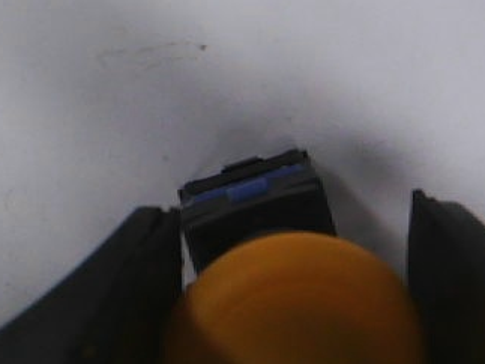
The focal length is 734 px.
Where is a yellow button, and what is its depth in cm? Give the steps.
Pixel: (291, 360)
Endpoints: (164, 355), (424, 355)
Apparent span = 424 − 164 = 260 px
Real span ≈ 3.7 cm
Depth = focal length × real span ÷ apparent span = 734 × 3.7 ÷ 260 = 10.4 cm
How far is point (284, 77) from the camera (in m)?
0.176
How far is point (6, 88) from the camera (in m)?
0.167
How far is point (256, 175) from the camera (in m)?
0.156
